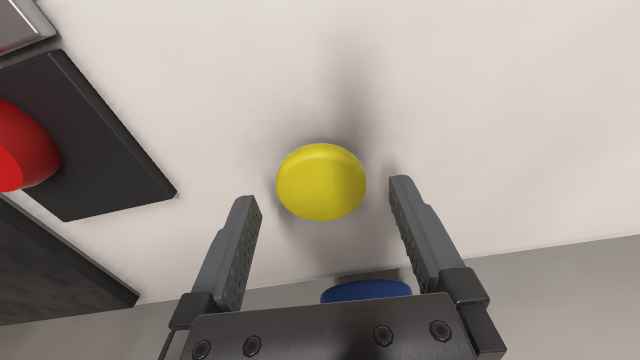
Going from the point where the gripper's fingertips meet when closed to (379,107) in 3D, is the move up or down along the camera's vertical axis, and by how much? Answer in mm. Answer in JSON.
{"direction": "up", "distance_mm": 51}

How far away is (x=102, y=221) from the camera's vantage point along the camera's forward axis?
0.671 ft

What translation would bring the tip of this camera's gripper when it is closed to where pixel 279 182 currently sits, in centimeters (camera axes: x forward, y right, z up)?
(0.6, -2.3, 0.8)

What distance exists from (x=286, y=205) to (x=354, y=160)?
4.8 cm

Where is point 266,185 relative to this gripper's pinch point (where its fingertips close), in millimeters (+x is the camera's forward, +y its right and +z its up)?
(49, -40, 5)

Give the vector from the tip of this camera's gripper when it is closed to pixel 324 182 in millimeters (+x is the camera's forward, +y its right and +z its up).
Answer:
(5, 1, 8)

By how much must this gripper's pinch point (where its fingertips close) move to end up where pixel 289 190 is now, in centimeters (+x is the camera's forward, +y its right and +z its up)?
(0.9, -1.8, 0.3)

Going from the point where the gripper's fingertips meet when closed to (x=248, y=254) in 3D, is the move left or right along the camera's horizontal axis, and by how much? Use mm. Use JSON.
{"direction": "left", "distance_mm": 33}

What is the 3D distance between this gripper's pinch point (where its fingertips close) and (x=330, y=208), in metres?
0.019

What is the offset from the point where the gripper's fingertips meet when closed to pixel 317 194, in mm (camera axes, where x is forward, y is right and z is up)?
(10, -3, 1)

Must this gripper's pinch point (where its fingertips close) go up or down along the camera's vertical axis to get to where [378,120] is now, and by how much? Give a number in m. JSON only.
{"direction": "up", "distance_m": 0.045}

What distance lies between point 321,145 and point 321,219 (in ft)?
0.159

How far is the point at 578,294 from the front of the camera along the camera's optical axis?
29.4 centimetres

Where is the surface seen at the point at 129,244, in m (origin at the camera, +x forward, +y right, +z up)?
(0.222, -0.171, -0.058)

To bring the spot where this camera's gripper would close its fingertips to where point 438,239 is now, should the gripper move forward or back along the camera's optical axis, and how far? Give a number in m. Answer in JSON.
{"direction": "back", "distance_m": 0.043}

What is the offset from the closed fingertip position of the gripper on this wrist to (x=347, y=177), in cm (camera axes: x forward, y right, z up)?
(0.3, 1.4, 1.1)

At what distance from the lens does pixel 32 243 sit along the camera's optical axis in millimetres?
199

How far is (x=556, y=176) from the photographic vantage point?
171 millimetres

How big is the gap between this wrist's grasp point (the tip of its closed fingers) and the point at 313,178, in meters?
0.012

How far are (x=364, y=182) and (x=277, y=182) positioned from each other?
1.89 inches
